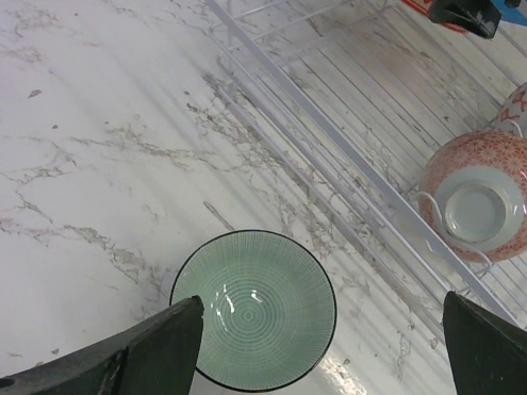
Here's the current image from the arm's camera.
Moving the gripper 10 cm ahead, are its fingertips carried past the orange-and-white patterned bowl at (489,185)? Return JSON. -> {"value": false}
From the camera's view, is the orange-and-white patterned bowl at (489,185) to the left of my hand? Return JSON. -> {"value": false}
